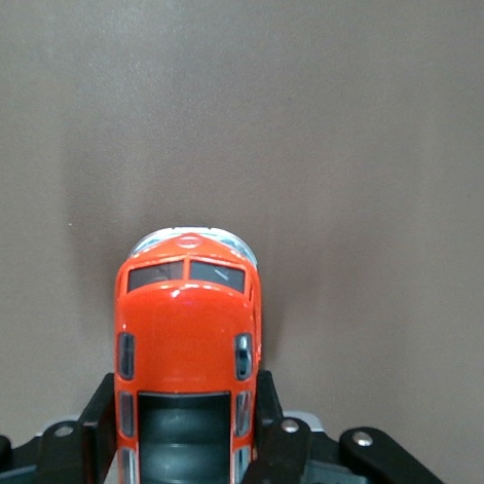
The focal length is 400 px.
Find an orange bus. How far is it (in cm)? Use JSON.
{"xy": [188, 284], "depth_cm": 11.8}
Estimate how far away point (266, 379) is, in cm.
14.9
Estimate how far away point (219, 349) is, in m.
0.12
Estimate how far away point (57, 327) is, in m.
0.17
